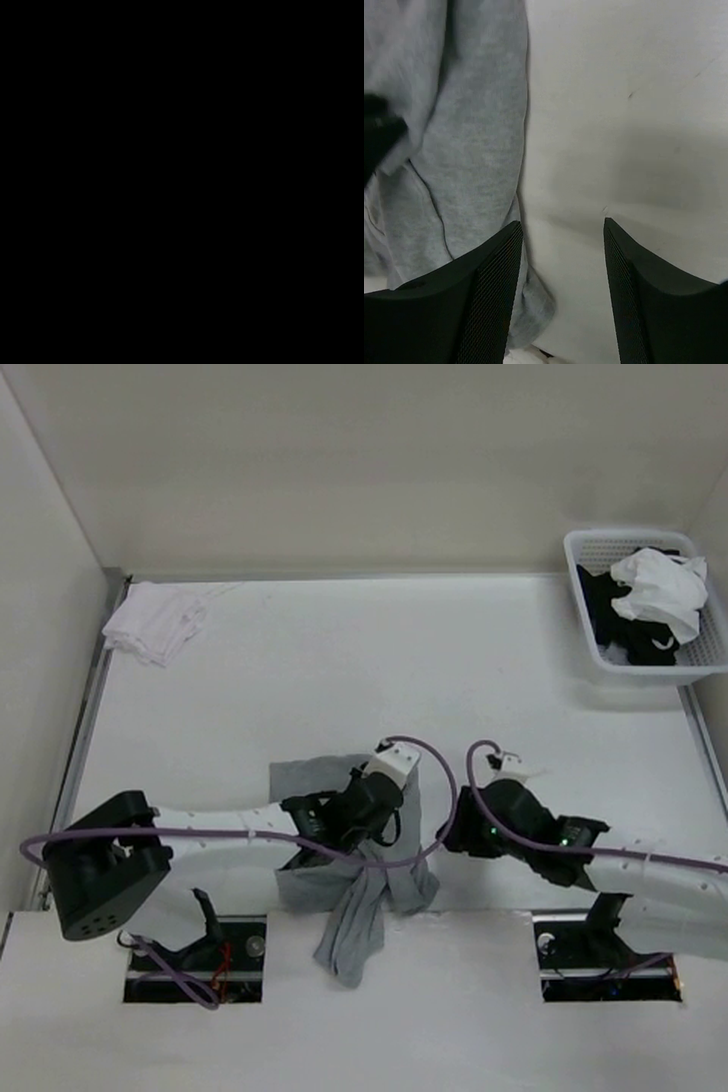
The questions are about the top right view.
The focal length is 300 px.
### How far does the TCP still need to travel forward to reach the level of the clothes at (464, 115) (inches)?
2.5

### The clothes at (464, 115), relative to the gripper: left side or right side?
left

